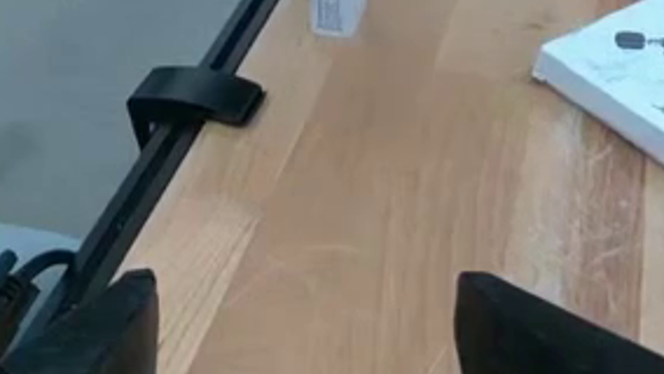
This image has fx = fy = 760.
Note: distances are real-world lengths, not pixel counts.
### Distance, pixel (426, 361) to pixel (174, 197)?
approximately 12.3 cm

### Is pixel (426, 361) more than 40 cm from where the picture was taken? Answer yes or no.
no

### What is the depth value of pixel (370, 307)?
approximately 27.8 cm

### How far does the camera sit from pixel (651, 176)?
approximately 32.1 cm

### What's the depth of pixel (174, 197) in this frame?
approximately 31.4 cm

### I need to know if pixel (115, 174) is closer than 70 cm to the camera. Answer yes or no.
no

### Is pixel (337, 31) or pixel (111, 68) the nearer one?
pixel (337, 31)

